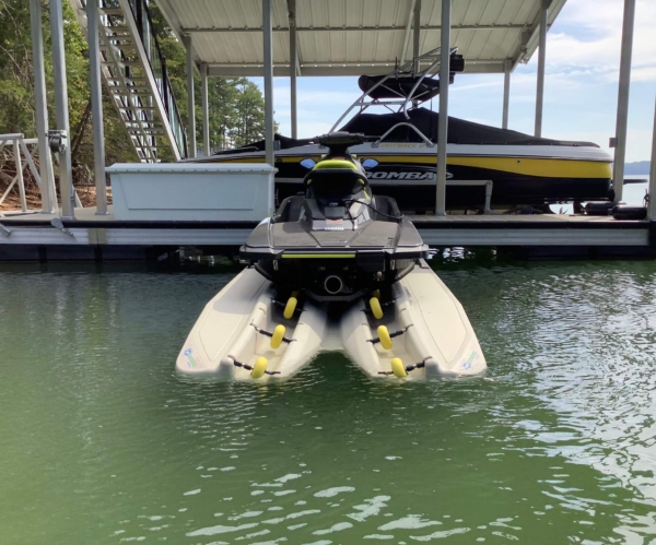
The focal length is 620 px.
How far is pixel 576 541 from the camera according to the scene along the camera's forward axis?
2164 millimetres

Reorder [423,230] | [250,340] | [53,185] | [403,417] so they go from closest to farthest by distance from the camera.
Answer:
[403,417] < [250,340] < [423,230] < [53,185]

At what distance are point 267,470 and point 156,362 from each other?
5.79 ft

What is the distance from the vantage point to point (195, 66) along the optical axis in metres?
14.8

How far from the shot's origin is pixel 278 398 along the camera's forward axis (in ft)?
11.3

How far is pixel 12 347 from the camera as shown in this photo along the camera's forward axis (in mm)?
4539

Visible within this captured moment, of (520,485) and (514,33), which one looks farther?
(514,33)

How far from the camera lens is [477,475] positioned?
261 centimetres

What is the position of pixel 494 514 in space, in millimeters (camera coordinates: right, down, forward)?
(624, 908, 2322)

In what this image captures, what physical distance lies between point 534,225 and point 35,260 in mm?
6763

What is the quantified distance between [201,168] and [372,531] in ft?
20.4

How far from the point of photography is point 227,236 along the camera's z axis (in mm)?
8070

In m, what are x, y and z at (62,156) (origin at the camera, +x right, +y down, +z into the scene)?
(-3.52, -1.54, 8.23)

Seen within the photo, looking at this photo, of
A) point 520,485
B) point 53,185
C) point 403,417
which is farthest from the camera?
point 53,185

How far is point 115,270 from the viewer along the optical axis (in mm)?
7973

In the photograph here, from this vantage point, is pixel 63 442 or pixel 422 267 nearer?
pixel 63 442

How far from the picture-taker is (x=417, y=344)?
382cm

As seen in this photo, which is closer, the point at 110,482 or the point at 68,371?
the point at 110,482

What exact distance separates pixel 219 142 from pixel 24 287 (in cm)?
4136

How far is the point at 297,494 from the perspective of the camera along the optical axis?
2.47 m

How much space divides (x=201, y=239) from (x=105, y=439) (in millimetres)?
5319

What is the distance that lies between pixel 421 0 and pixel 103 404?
10.0 meters

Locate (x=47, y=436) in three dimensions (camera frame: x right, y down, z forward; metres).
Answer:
(-1.37, 0.80, 3.04)
